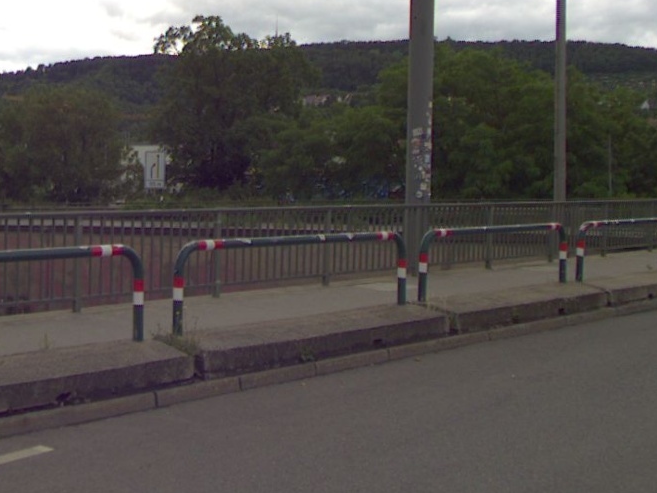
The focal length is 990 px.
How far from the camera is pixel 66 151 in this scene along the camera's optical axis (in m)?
66.8

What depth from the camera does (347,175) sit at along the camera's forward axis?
168ft

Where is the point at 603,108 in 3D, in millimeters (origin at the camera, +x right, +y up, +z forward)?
(13701, 6999, 55837)

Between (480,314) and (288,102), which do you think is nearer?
(480,314)

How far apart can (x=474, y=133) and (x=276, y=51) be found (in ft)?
57.8

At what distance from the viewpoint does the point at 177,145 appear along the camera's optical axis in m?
60.1

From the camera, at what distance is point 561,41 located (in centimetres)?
3039

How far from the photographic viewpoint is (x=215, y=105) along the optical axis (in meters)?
58.4

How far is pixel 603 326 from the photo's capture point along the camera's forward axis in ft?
36.7

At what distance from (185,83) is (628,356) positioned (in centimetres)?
4905

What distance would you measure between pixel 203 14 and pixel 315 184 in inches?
576

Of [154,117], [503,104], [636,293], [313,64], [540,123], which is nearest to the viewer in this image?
[636,293]

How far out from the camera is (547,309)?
11.3m

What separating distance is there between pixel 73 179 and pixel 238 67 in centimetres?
1293

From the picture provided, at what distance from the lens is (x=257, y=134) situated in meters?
62.8

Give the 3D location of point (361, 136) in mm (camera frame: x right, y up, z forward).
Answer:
(1436, 5030, 48504)

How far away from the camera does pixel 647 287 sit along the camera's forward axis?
527 inches

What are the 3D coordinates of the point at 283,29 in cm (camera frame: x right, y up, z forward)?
(-287, 1313, 6291)

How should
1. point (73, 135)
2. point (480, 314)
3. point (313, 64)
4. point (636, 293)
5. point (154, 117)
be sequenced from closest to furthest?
point (480, 314) → point (636, 293) → point (154, 117) → point (313, 64) → point (73, 135)

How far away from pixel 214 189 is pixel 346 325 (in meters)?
47.6

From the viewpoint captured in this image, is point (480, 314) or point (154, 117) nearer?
point (480, 314)

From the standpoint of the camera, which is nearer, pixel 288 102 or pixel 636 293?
pixel 636 293

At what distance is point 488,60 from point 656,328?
41300 millimetres
